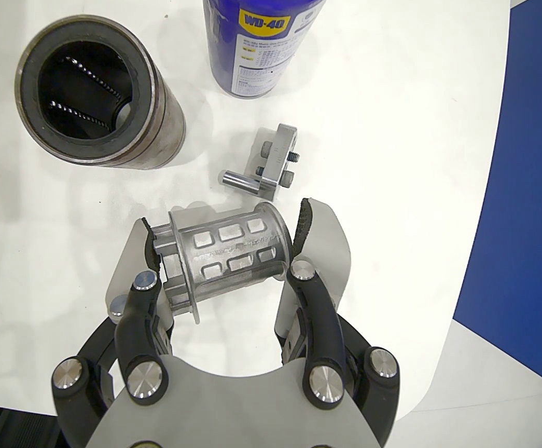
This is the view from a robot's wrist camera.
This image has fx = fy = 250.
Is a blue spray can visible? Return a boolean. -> True
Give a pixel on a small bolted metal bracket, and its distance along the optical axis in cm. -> (269, 165), 13.4 cm
